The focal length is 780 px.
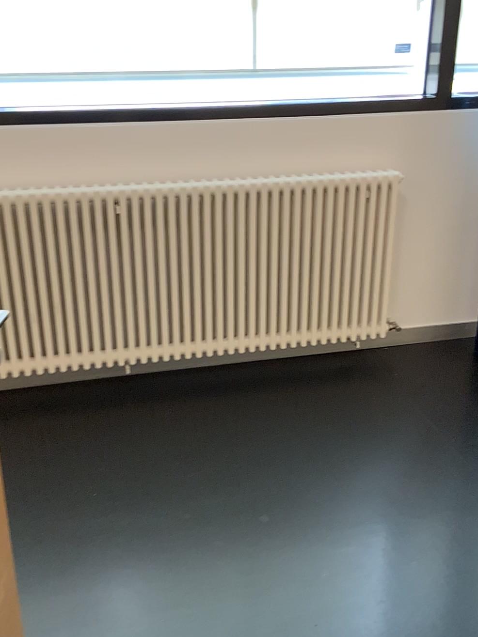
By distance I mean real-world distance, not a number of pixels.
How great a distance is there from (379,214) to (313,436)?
98 cm

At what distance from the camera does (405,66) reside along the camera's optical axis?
3.17m

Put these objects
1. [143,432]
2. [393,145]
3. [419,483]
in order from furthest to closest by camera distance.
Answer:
[393,145]
[143,432]
[419,483]

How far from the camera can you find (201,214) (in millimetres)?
3033

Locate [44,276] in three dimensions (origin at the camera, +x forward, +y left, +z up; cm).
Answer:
(301, 75, 16)

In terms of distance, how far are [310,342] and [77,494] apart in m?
1.27

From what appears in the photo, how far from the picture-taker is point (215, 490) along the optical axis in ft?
8.43

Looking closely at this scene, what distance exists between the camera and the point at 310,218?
3134mm

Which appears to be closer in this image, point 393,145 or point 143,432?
point 143,432

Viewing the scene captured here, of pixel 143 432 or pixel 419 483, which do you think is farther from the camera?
pixel 143 432

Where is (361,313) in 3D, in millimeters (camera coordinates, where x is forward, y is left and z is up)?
(3382, -535, 25)

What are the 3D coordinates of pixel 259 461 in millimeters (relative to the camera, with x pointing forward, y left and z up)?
(2730, -72, -502)

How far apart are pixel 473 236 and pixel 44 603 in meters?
2.38

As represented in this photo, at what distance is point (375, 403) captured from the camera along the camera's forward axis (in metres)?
3.10

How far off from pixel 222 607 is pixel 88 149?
5.61 feet

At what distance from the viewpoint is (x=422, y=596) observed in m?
2.12

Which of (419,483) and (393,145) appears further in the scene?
(393,145)

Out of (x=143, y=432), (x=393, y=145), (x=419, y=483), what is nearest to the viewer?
(x=419, y=483)

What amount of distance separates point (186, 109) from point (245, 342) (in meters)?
0.99

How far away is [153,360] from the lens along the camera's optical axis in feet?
10.6

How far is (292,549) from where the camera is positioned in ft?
7.55

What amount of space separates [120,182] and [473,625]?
6.31 ft

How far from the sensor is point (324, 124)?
3.09 metres
